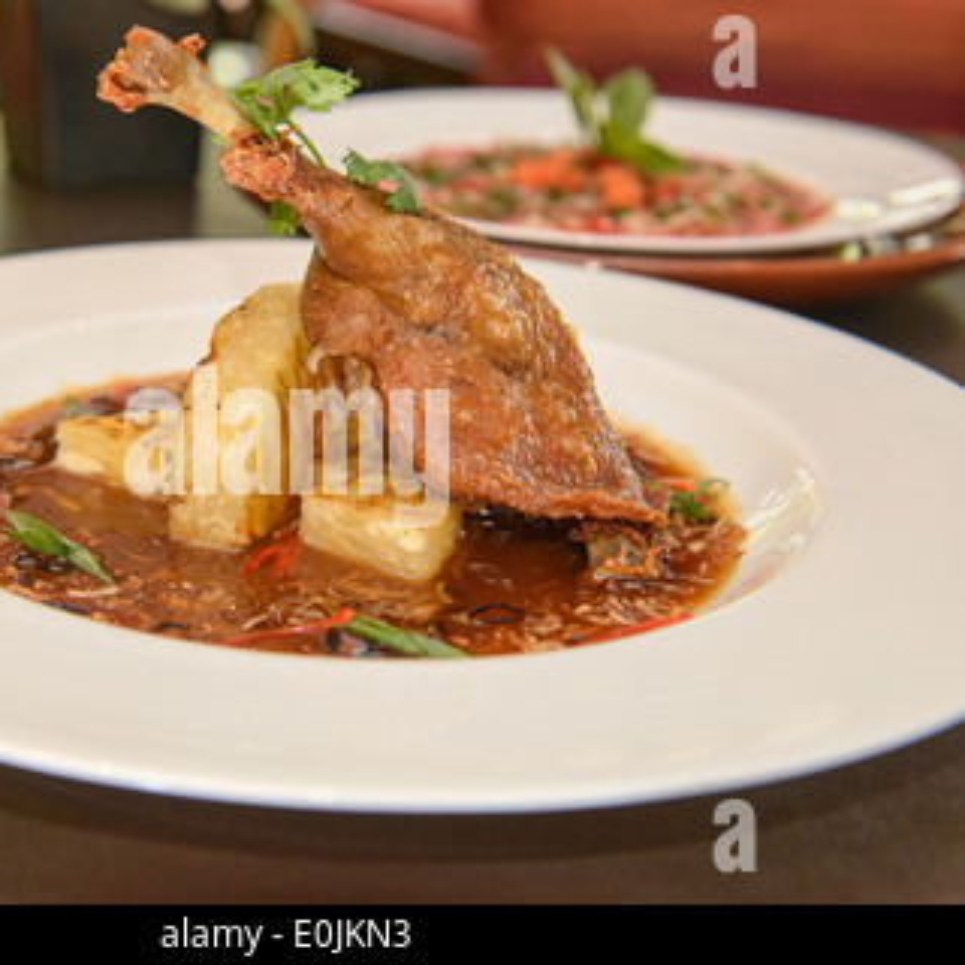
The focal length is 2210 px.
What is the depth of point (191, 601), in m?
0.480
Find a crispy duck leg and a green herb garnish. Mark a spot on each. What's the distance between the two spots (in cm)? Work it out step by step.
Crispy duck leg: at (420, 312), depth ≈ 49.0 cm
Green herb garnish: at (318, 101), depth ≈ 48.6 cm
Offset in the image plane ≈ 5.2 cm
Depth offset = 49.0 - 48.6 = 0.4 cm
Straight-line distance = √(offset in the image plane² + depth offset²) = √(5.2² + 0.4²) = 5.2 cm
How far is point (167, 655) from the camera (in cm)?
41.1
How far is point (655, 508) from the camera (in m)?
0.516
